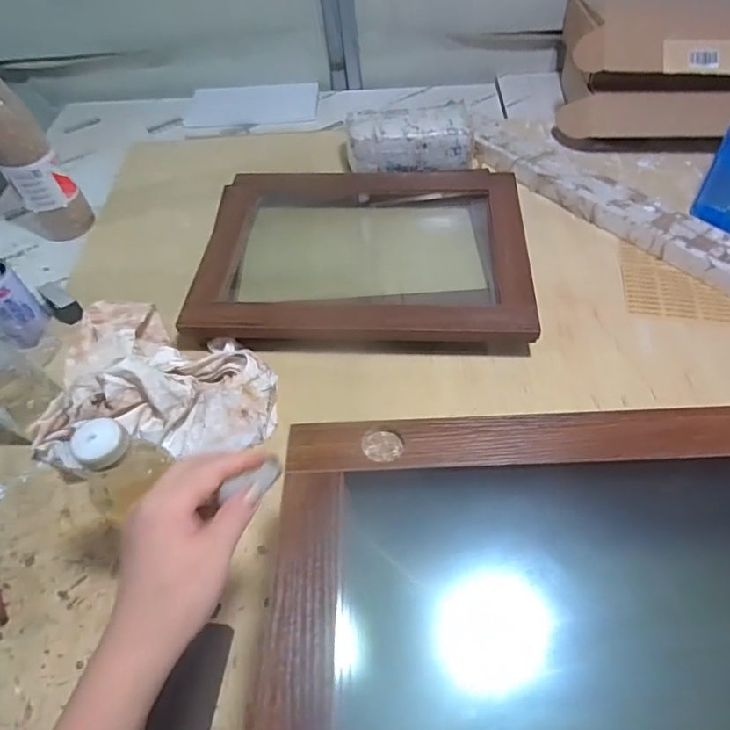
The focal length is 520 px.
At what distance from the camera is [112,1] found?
1201mm

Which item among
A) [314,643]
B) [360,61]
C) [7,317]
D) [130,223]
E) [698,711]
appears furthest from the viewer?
[360,61]

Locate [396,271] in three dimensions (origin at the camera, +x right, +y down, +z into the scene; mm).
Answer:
(51, -148, 807)

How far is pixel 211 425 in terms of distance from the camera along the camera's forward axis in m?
0.615

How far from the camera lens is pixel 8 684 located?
19.88 inches

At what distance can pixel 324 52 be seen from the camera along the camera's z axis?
1154 millimetres

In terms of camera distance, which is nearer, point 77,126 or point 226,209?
point 226,209

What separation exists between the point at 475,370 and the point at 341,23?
0.883m

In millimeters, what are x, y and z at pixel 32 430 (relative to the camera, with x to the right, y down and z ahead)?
(-403, 79, 649)

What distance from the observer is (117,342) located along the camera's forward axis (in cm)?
67.5

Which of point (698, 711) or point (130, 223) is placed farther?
point (130, 223)

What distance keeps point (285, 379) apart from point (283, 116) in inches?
29.27

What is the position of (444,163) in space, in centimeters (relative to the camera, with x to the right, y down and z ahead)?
(14.2, -35.8, 90.8)

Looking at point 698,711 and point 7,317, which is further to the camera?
point 7,317

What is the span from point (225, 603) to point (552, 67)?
50.10 inches

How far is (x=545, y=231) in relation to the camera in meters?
0.813

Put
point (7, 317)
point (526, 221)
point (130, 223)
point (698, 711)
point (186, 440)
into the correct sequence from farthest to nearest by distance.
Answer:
point (130, 223)
point (526, 221)
point (7, 317)
point (186, 440)
point (698, 711)

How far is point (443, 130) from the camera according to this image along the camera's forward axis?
862 millimetres

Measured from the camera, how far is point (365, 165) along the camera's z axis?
92.5 cm

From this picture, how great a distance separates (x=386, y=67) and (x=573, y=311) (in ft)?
2.667

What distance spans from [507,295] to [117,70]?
3.707 feet

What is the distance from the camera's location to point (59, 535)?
59.4 cm

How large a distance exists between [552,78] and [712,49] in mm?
372
